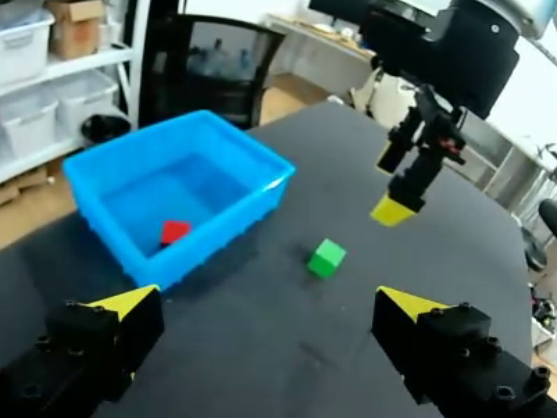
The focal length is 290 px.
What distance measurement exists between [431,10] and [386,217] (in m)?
3.50

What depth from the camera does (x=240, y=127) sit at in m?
1.26

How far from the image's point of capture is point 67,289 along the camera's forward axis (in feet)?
0.75

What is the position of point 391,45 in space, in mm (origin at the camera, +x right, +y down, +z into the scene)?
(78, -109, 166)

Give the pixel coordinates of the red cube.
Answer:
(177,231)

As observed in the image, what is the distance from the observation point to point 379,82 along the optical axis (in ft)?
5.77

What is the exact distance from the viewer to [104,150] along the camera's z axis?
28.7 cm

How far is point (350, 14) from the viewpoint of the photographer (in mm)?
2530

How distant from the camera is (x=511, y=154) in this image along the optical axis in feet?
7.05

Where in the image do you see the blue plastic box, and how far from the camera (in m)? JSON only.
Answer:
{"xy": [135, 177], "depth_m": 0.353}

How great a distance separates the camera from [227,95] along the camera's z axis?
1179 mm

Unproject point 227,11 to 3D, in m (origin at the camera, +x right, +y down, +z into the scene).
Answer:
(-0.430, -1.669, 2.058)

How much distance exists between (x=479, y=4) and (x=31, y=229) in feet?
4.84

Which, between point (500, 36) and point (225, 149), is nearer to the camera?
point (500, 36)

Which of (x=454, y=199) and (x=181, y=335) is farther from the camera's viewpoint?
(x=454, y=199)

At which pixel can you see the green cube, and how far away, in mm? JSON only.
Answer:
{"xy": [328, 257], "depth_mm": 333}

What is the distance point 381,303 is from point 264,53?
114.0cm

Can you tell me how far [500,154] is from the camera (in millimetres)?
2275

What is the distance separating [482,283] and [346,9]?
3089 mm

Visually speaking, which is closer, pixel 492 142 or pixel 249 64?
pixel 249 64
